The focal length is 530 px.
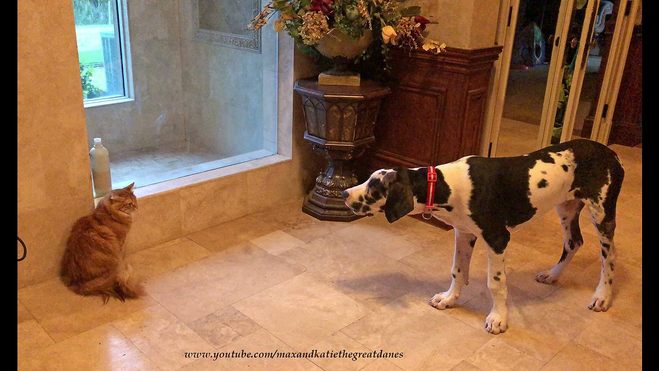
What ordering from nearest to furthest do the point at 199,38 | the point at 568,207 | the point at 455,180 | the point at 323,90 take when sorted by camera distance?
the point at 455,180, the point at 568,207, the point at 323,90, the point at 199,38

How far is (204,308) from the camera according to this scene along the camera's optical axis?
7.84 feet

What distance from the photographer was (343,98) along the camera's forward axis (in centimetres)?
300

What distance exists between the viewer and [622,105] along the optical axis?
5.00 m

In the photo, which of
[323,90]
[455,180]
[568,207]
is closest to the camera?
[455,180]

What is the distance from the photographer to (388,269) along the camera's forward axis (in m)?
2.78

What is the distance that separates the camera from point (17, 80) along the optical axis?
2.21 meters

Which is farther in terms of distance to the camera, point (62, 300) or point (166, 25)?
point (166, 25)

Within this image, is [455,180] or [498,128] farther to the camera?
[498,128]

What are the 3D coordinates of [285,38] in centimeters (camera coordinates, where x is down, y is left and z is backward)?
(-91, 27, -330)

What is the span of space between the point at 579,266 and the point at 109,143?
2735mm

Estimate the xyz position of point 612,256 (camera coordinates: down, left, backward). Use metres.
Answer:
(0.33, -1.30, -2.43)

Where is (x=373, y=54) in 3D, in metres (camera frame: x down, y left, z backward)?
(-0.81, -0.27, -3.29)

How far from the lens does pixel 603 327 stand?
7.68ft

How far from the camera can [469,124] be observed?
10.2ft

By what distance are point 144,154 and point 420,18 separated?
184 centimetres

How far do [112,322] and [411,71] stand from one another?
213 centimetres

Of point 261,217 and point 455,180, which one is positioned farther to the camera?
point 261,217

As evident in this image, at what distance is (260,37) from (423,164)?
1.33 meters

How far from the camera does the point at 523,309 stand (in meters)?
2.47

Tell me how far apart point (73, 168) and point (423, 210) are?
64.3 inches

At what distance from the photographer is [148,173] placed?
10.1 feet

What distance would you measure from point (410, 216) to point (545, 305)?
1111mm
